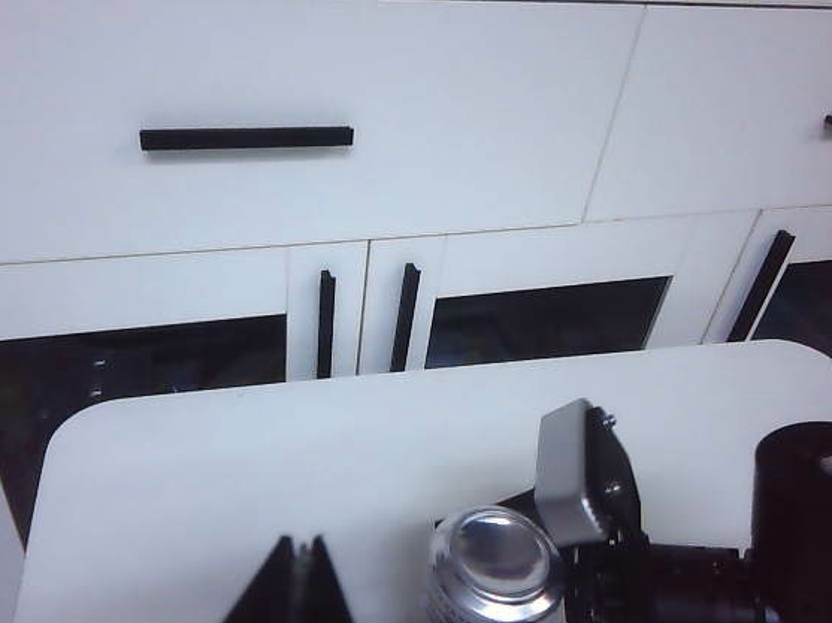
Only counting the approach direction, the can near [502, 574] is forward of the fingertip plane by 0.15 m.
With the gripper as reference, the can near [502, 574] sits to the right.
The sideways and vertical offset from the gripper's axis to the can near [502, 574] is 0.07 m right and 0.20 m down.
